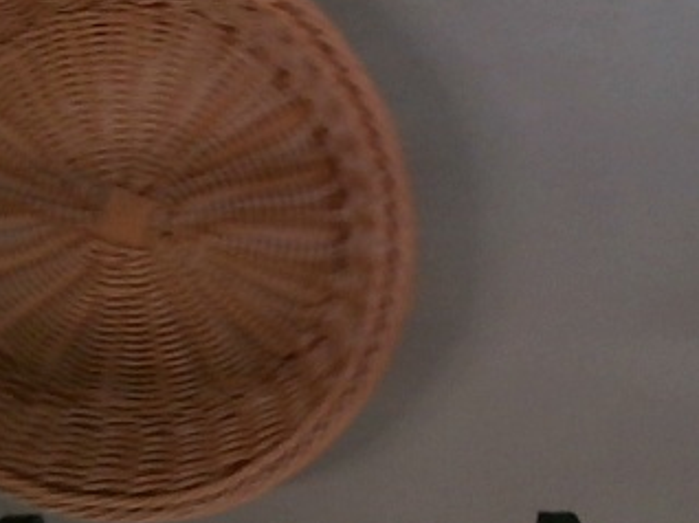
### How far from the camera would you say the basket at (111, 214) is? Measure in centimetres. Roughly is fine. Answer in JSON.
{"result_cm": 46}

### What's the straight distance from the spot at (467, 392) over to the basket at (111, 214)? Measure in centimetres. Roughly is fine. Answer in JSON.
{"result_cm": 21}

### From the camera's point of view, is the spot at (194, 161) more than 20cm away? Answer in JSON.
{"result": true}

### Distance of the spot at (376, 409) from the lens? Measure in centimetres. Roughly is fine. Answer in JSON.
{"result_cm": 47}

